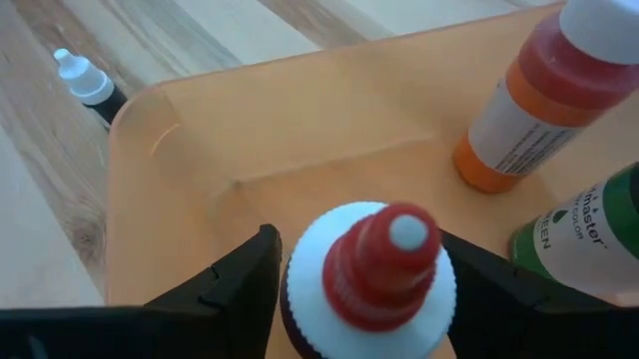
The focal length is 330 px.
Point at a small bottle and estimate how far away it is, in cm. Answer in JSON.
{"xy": [573, 71], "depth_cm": 9.5}
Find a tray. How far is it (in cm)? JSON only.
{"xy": [258, 144], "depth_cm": 15.1}
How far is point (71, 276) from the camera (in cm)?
15.2
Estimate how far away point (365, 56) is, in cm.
12.2
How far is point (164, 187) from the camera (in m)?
0.12
